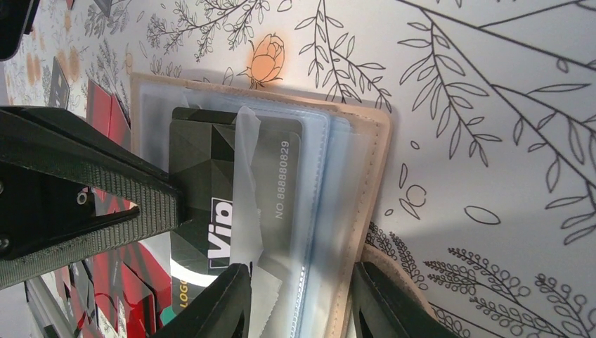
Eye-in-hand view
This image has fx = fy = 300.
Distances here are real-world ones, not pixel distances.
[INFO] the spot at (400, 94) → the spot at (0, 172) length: 0.14m.
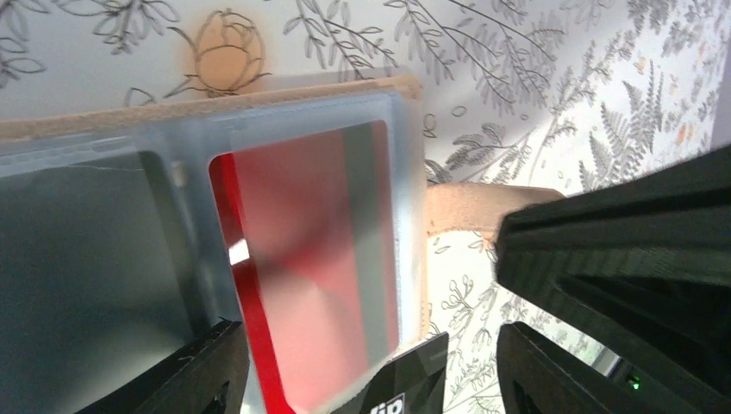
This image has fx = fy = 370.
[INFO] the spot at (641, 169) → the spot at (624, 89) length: 0.09m.
